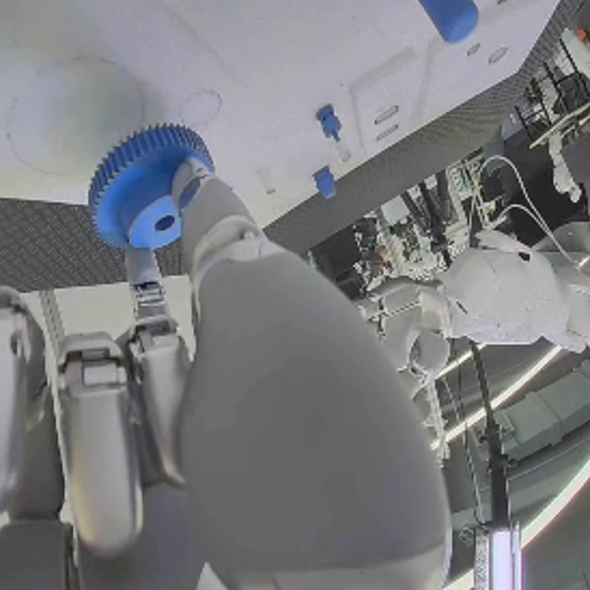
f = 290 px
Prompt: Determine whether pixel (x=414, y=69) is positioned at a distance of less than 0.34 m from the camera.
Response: yes

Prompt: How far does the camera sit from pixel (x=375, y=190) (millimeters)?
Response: around 541 mm

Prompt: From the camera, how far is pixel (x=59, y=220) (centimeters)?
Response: around 14.8 cm

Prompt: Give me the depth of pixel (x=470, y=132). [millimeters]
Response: around 450 mm

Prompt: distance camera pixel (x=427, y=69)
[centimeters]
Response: around 20.4 cm

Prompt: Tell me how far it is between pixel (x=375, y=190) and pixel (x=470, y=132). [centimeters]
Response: around 19.7 cm

